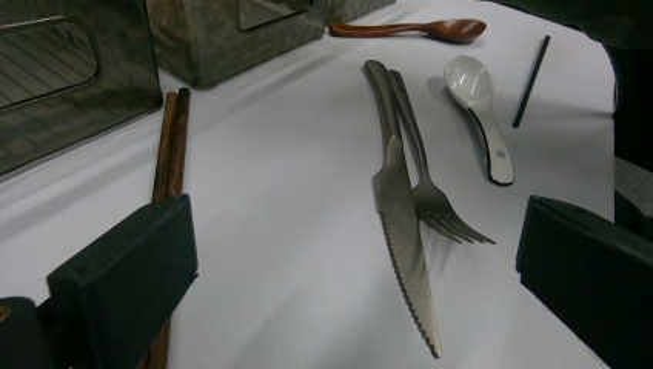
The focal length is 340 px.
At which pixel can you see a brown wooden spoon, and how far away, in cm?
(416, 28), 34.6 cm

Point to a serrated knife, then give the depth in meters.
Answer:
[404,231], 0.170 meters

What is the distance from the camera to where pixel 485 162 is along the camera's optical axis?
0.738 feet

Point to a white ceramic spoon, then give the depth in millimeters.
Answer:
(482, 108), 249 millimeters

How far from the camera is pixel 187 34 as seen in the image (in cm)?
19.6

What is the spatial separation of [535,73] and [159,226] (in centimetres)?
38.1

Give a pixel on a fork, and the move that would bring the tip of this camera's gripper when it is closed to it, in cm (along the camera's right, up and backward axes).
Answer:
(430, 191), offset (5.0, 0.4, -8.0)

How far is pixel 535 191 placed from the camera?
0.21m

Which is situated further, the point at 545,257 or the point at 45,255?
the point at 45,255

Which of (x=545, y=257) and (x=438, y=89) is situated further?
(x=438, y=89)

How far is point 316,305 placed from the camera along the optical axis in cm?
14.0

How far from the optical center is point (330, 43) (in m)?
0.30

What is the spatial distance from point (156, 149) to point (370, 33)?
0.24 m

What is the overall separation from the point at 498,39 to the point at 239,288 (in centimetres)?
40.4

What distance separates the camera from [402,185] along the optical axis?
192 mm

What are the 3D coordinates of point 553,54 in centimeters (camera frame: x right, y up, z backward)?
(26.3, 15.1, -38.4)

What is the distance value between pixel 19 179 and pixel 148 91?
0.246 feet

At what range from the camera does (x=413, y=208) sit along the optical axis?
0.18m

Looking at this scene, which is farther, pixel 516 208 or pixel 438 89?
pixel 438 89

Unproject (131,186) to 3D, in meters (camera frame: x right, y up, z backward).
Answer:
(-0.096, -0.001, -0.164)

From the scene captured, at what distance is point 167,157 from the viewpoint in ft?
0.58
